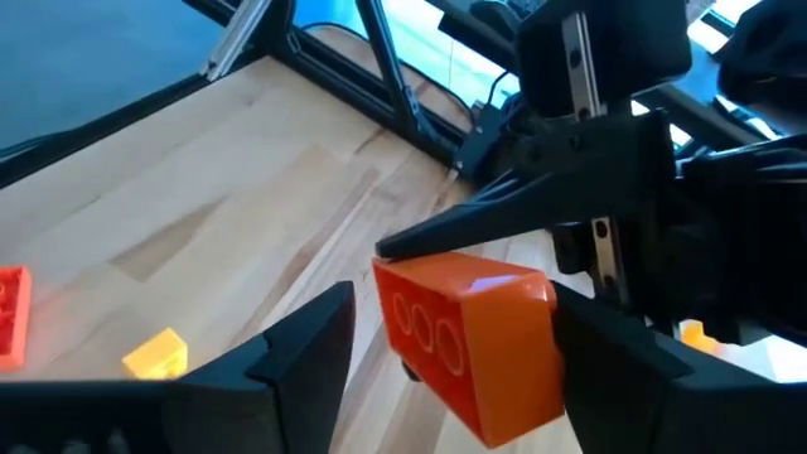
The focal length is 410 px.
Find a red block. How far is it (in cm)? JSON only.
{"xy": [15, 276], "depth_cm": 26.5}
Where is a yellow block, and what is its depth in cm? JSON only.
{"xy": [155, 361], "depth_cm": 26.2}
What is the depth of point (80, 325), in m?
0.281
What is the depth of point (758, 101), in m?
0.127
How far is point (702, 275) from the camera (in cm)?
13.1
